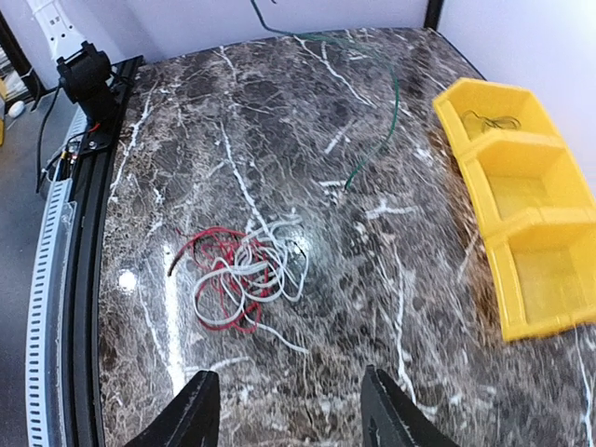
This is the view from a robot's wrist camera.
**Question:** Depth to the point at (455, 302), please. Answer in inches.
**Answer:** 12.5 in.

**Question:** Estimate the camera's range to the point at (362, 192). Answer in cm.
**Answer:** 39.5 cm.

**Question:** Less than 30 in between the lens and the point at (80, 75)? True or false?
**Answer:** True

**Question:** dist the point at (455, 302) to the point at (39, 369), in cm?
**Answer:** Approximately 51.0 cm.

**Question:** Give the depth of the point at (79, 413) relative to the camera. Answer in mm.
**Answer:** Roughly 266 mm.

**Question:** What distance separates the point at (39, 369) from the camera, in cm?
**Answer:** Close to 28.6 cm.

